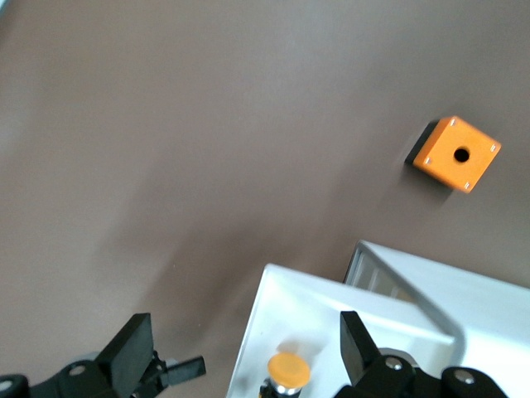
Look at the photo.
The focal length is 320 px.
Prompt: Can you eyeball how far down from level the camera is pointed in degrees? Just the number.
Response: 81

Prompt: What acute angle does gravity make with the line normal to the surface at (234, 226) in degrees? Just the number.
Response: 0

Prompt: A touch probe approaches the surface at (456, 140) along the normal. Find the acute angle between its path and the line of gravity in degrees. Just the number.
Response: 1

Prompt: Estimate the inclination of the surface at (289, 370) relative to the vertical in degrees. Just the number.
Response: 10

